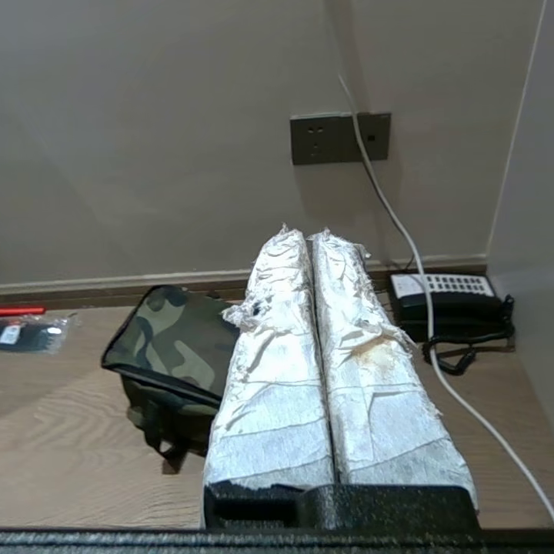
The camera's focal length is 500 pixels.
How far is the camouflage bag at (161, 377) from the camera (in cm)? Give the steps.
True size: about 25.0 cm
Opposite edges: (144, 433), (188, 292)
Size in the image = sqrt((188 - 144)^2 + (433 - 292)^2) = 148 px
Distance = focal length * true size / size in the image = 500 * 25.0 / 148 = 84.5 cm
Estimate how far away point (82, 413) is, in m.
0.913
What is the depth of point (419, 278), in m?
1.030
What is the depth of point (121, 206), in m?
0.979
